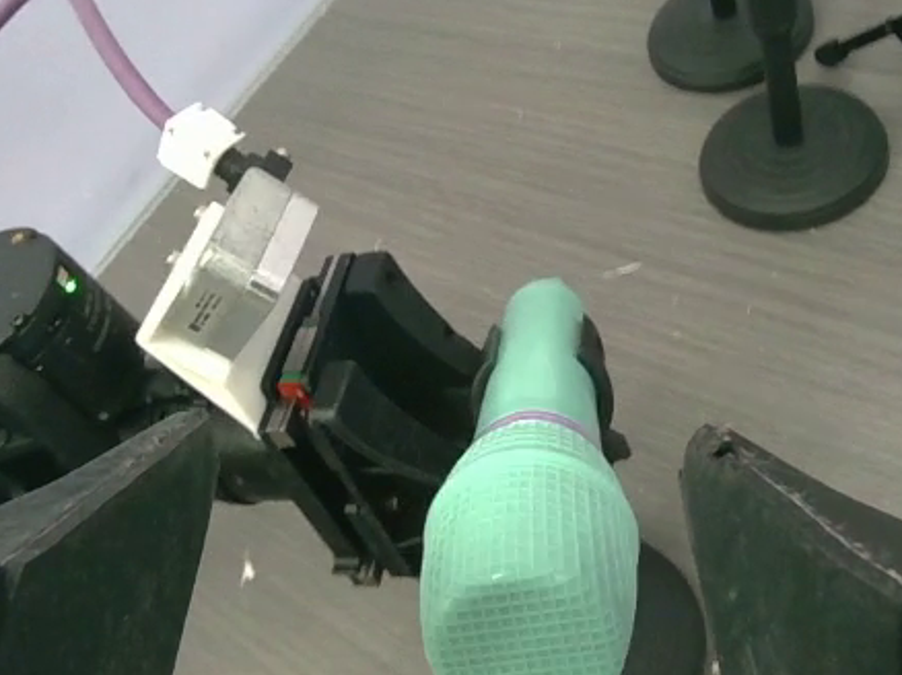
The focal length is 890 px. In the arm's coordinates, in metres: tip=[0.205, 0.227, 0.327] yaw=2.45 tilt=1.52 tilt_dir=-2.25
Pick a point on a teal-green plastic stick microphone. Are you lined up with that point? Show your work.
Teal-green plastic stick microphone: pixel (530, 521)
Spot straight below the gripper: (493, 498)
Error right in the picture ~ 0.007 m
Error up in the picture ~ -0.006 m
Picture right, in the arm's axes = (cos(yaw), sin(yaw)) = (cos(2.45), sin(2.45)) = (-0.770, 0.638)
Picture up, in the arm's axes = (-sin(yaw), cos(yaw)) = (-0.638, -0.770)
Move = error right * picture right + error up * picture up = 0.007 * (-0.770, 0.638) + (-0.006) * (-0.638, -0.770) = (-0.002, 0.009) m
New position = tip + move = (0.205, 0.227) + (-0.002, 0.009) = (0.203, 0.236) m
Length of the move = sqrt((-0.002)**2 + 0.009**2) = 0.009 m
Lined up (within 0.02 m)? 0.009 < 0.02, so yes
